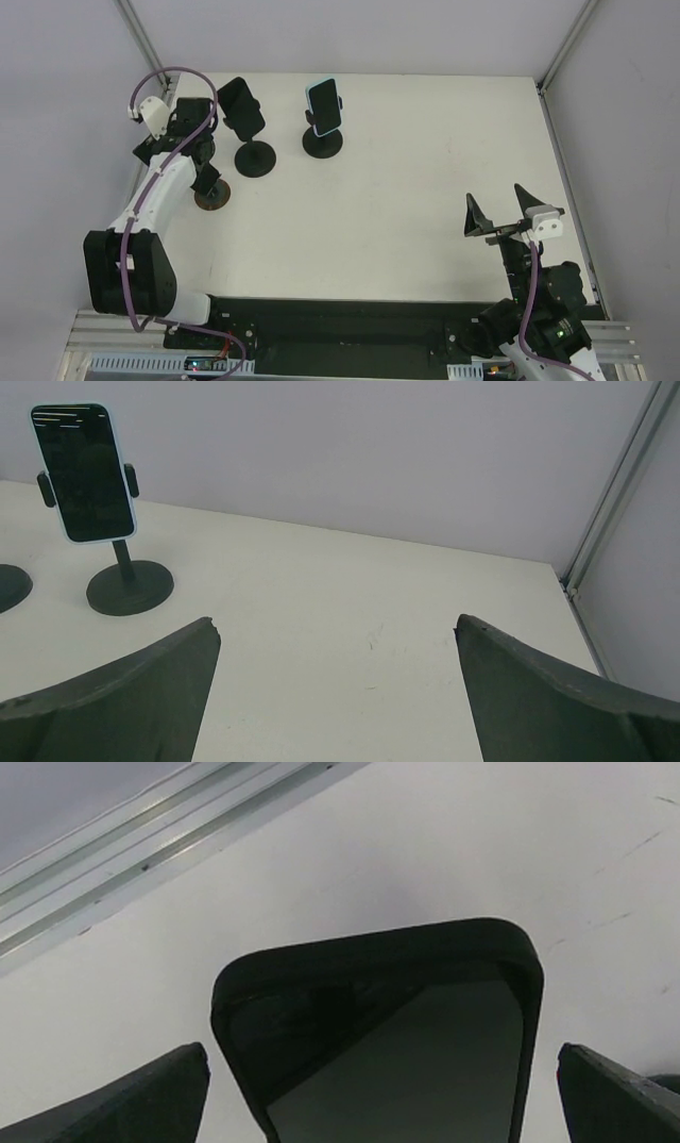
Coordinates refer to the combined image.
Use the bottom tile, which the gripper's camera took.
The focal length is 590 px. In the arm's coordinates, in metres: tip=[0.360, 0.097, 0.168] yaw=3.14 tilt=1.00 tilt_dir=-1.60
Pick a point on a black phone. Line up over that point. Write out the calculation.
Black phone: pixel (392, 1077)
Spot straight below the gripper: (381, 1057)
Error right in the picture ≈ 0.003 m
Error up in the picture ≈ -0.006 m
Picture right, in the arm's axes = (cos(yaw), sin(yaw)) = (cos(3.14), sin(3.14)) = (-1.000, 0.002)
Picture up, in the arm's axes = (-sin(yaw), cos(yaw)) = (-0.002, -1.000)
Move = error right × picture right + error up × picture up = 0.003 × (-1.000, 0.002) + (-0.006) × (-0.002, -1.000) = (-0.003, 0.006) m
Target = tip + move = (0.360, 0.097) + (-0.003, 0.006) = (0.357, 0.103) m
Length of the move = √((-0.003)² + 0.006²) = 0.007 m
Lined up to begin with (within 0.02 m)? 0.007 < 0.02, so yes
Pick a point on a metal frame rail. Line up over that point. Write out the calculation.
Metal frame rail: pixel (204, 800)
Spot straight below the gripper: (381, 1057)
Error right in the picture ≈ -0.097 m
Error up in the picture ≈ 0.149 m
Picture right, in the arm's axes = (cos(yaw), sin(yaw)) = (cos(3.14), sin(3.14)) = (-1.000, 0.002)
Picture up, in the arm's axes = (-sin(yaw), cos(yaw)) = (-0.002, -1.000)
Move = error right × picture right + error up × picture up = -0.097 × (-1.000, 0.002) + 0.149 × (-0.002, -1.000) = (0.097, -0.149) m
Target = tip + move = (0.360, 0.097) + (0.097, -0.149) = (0.457, -0.052) m
Length of the move = √(0.097² + (-0.149)²) = 0.178 m
Lined up to begin with (within 0.02 m)? 0.178 ≥ 0.02, so no
